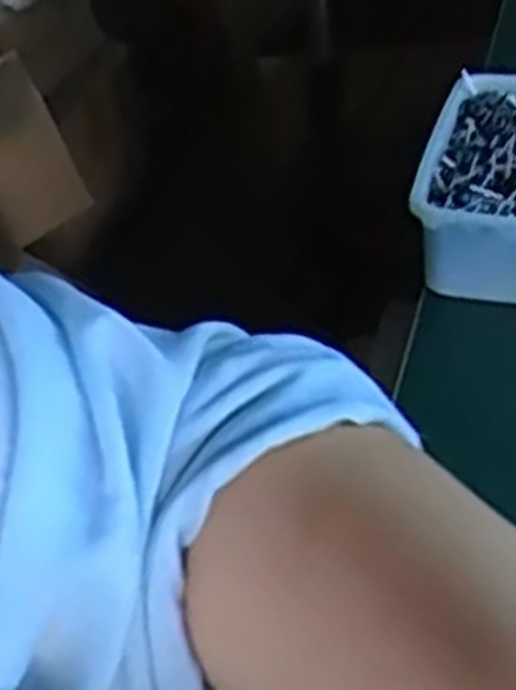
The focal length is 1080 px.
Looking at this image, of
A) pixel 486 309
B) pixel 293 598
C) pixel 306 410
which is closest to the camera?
pixel 293 598

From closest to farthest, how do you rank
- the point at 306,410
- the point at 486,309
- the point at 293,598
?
the point at 293,598
the point at 306,410
the point at 486,309

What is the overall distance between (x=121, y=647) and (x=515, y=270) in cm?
35.1

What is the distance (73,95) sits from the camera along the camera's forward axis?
6.081 ft

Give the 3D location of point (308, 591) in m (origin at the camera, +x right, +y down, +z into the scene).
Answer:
(0.011, 0.053, 0.230)

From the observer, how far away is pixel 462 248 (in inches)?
21.47

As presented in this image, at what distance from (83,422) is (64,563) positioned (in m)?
0.032

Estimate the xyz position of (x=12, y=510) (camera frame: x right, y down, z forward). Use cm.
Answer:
(-5.3, 3.6, 23.7)

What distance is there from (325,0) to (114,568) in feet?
4.622

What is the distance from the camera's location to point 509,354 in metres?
0.573

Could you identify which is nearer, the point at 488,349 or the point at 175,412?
the point at 175,412

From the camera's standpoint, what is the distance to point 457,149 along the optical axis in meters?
0.620

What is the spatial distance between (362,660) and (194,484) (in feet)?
0.193

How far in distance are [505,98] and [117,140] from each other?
1228mm

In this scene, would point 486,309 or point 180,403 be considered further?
point 486,309

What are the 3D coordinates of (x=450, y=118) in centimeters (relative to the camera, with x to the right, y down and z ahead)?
(11.7, -13.7, 66.4)

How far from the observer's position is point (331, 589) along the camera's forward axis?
0.224 meters

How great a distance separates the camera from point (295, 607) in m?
0.232

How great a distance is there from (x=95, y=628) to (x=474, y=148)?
42.9 centimetres

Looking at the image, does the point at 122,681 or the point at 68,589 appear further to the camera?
the point at 122,681

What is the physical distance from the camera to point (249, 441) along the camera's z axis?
25.0cm

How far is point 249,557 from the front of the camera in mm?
246

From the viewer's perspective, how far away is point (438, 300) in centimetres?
57.6
